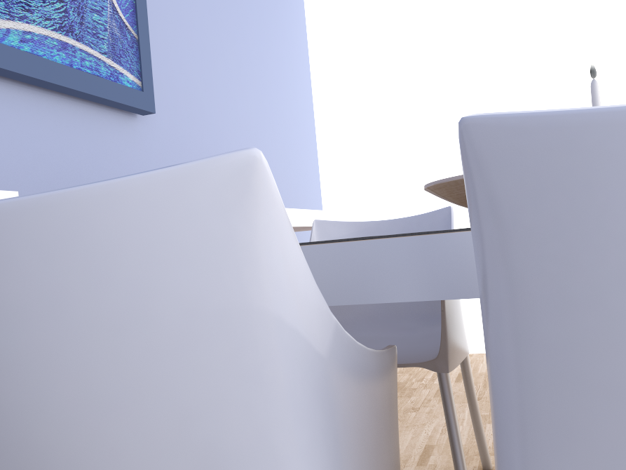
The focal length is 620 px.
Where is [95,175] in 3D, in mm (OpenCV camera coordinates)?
(-650, -179, 1846)

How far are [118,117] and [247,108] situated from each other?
1.03 meters

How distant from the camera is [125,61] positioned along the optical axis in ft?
6.29

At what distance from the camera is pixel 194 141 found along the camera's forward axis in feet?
7.97

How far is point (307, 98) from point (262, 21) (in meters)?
0.69

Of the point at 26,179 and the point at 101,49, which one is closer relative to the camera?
the point at 26,179

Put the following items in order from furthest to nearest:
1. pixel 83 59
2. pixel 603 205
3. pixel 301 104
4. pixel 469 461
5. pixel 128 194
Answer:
pixel 301 104 → pixel 469 461 → pixel 83 59 → pixel 128 194 → pixel 603 205

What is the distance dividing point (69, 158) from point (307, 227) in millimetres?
934

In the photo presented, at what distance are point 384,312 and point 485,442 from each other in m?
0.48

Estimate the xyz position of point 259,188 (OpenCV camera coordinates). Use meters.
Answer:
(-0.04, -0.03, 0.44)

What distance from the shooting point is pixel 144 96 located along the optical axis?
6.56 feet

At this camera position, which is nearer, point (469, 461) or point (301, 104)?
point (469, 461)

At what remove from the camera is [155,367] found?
1.46 ft

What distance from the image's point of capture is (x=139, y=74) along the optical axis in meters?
1.99

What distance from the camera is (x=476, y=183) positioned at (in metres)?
0.39

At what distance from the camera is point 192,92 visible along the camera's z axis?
2447 mm

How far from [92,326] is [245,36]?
9.00 ft

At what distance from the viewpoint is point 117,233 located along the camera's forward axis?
43 cm

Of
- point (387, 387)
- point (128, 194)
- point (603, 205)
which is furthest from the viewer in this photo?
point (387, 387)

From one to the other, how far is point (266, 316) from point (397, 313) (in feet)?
4.81

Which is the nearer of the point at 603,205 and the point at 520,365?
the point at 603,205

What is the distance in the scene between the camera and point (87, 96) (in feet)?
5.78

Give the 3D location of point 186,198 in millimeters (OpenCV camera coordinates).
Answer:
(-88, -26, 429)
